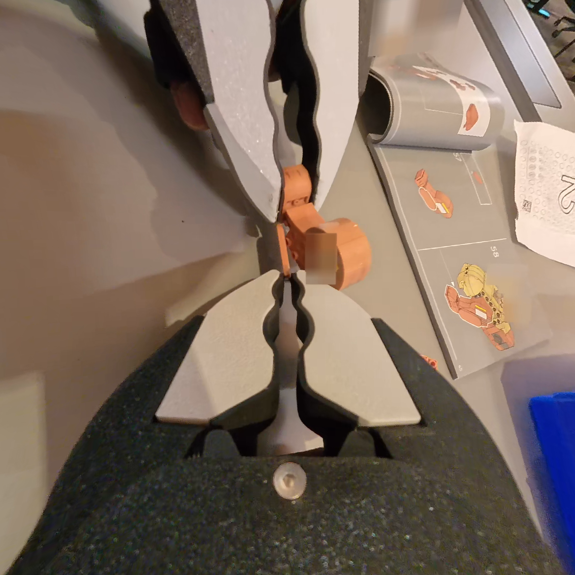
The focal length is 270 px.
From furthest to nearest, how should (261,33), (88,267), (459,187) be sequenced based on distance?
1. (459,187)
2. (88,267)
3. (261,33)

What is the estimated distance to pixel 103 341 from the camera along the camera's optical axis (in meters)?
0.12

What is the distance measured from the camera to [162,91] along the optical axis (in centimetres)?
17.3

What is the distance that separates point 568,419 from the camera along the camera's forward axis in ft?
0.54

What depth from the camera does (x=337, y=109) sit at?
12.7cm

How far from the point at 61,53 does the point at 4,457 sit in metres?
0.20

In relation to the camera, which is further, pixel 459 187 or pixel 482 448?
pixel 459 187

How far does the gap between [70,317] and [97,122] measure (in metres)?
0.11

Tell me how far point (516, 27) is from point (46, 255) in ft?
2.22

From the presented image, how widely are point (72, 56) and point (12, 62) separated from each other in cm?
2.8

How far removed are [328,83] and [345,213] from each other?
0.284 feet

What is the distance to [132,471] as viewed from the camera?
5.3 cm

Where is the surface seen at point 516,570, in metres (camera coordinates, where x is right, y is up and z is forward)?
(0.034, -0.042, 0.039)

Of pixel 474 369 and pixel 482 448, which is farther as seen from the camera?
pixel 474 369

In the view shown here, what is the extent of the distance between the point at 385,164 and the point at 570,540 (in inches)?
11.34

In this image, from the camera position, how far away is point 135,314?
0.13m

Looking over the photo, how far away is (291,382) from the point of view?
0.478ft

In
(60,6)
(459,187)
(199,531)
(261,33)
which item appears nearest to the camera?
(199,531)

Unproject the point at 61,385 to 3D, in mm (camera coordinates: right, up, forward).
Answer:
(-94, -41, 113)

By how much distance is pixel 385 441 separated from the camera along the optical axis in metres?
0.06

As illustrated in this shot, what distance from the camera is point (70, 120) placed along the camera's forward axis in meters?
0.15

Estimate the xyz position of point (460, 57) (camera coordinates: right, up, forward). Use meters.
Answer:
(0.207, 0.274, 0.330)

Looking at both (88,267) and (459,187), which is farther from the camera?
(459,187)
